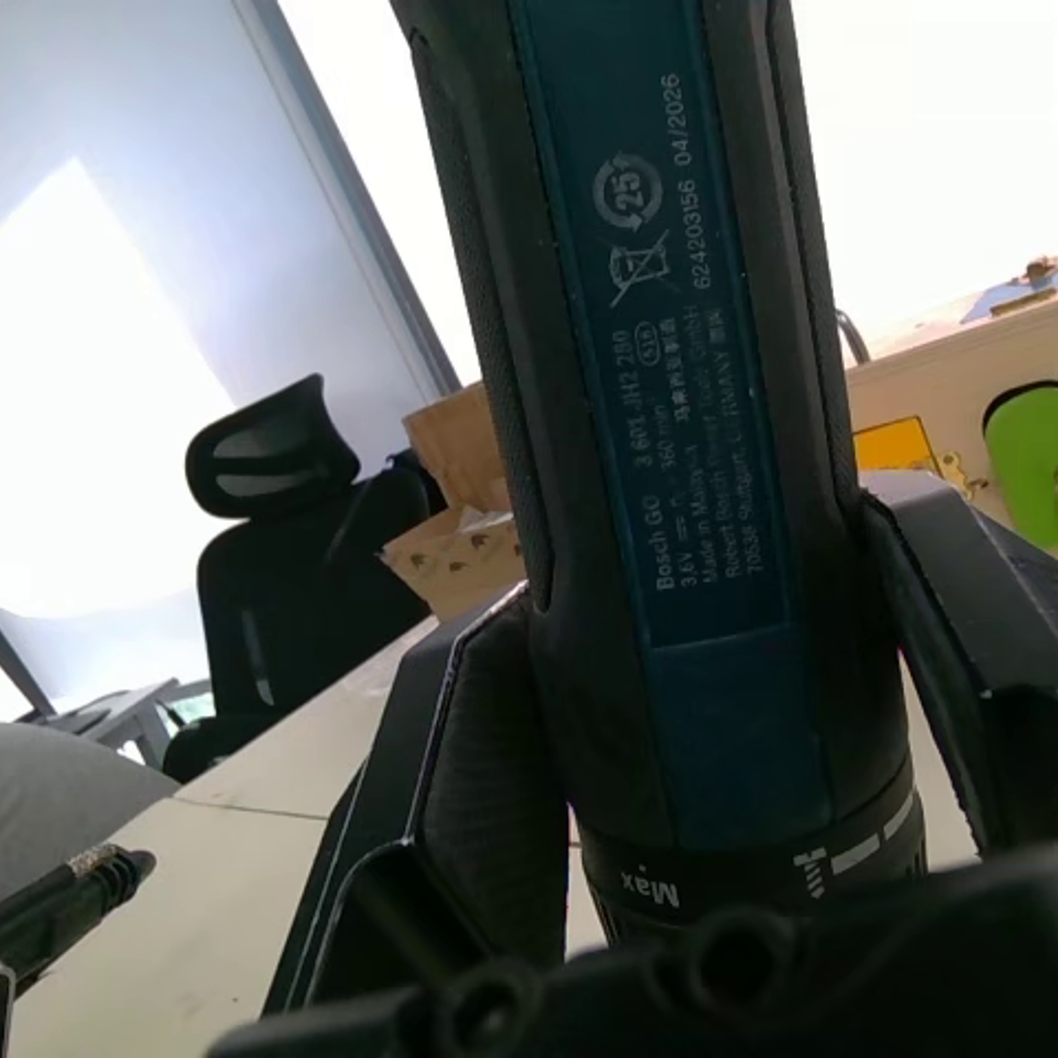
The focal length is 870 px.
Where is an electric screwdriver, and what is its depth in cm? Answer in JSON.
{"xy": [622, 153], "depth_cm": 6.6}
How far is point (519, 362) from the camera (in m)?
0.072
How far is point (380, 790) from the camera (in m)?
0.067
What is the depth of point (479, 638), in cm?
8.2
